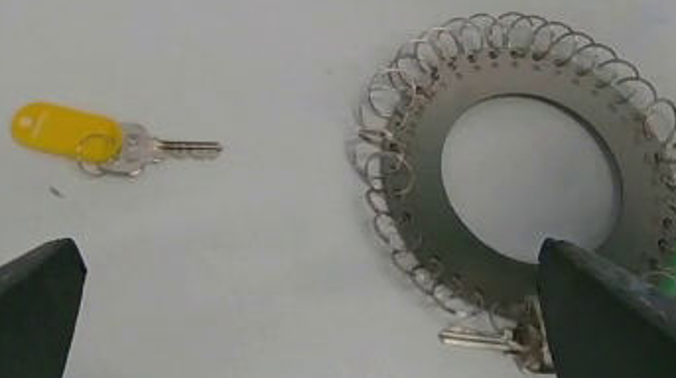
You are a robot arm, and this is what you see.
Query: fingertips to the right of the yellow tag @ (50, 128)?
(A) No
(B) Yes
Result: (B)
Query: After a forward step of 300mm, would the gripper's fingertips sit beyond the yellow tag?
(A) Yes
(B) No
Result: (A)
